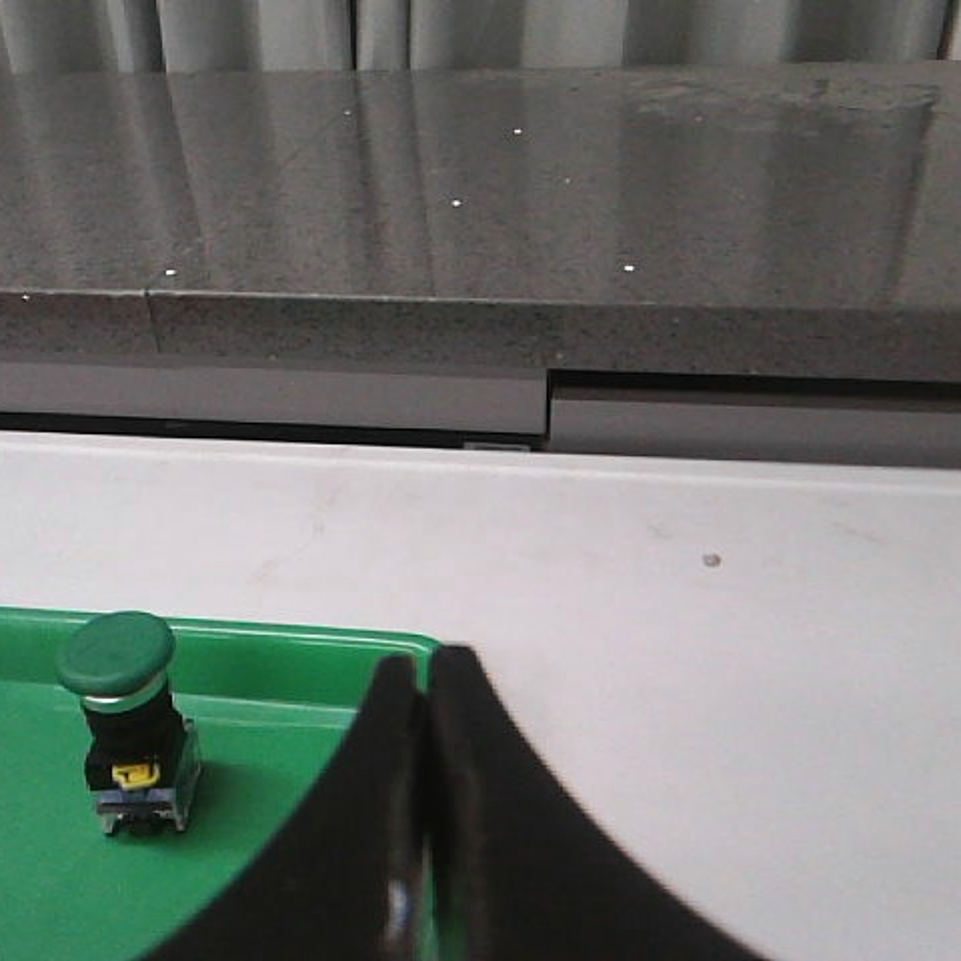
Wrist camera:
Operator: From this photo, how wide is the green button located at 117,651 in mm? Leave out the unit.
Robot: 37
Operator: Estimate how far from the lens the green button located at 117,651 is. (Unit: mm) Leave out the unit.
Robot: 328
